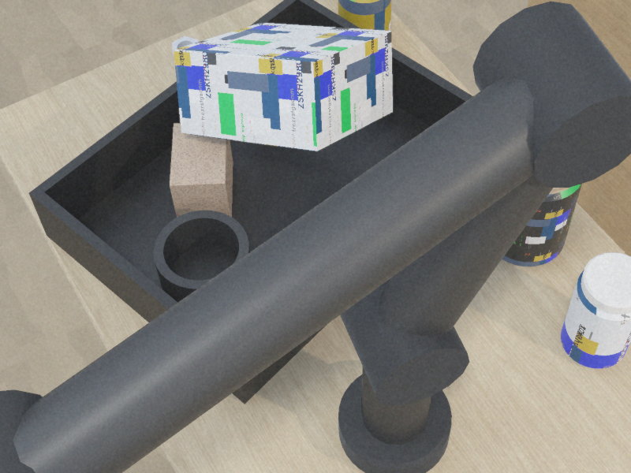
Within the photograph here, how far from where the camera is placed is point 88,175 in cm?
108.9

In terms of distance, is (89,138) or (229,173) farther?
(89,138)

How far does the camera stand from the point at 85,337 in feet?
6.777

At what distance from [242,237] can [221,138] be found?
102mm

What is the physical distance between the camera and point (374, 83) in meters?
1.058

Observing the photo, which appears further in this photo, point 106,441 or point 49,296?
point 49,296

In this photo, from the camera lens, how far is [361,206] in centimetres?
59.2

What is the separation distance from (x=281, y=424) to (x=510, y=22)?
48.4 centimetres

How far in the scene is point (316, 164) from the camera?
1.152 meters

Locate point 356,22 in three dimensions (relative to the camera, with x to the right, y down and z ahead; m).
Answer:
(0.049, -0.252, 1.217)

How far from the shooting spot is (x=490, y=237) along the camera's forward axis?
0.694 m

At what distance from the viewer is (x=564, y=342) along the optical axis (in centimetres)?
100.0

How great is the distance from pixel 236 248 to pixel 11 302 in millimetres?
1186

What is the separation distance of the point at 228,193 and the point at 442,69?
0.326 meters

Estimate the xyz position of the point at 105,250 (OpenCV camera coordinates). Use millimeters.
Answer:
(-205, 13, 1005)

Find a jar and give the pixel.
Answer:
[600, 312]

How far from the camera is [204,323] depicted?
0.571 metres
